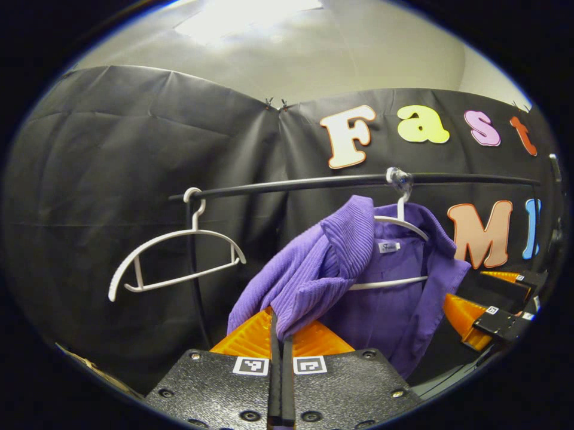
Input: Can you tell how far the surface at (368,107) is from the camera?
Output: about 27 inches
Input: Which is closer: the surface at (195,94), the black rail seen at (318,182)?
Output: the black rail seen at (318,182)
Input: Give me the direct distance from the surface at (368,107) to the black rail seen at (318,182).
Output: about 28 inches
Input: What depth would a depth sensor at the camera report for the surface at (244,176)?
Output: about 28 inches
Input: Which is closer: the surface at (253,248), the surface at (409,217)?
Output: the surface at (409,217)
Input: Could you work out the distance between the surface at (156,248) and the surface at (244,176)?
Output: about 17 inches
Input: How far away from the viewer does the surface at (202,92) sit?
Output: about 23 inches
Input: I want to know how far the surface at (202,92) is from the surface at (253,248).
Output: about 30 inches
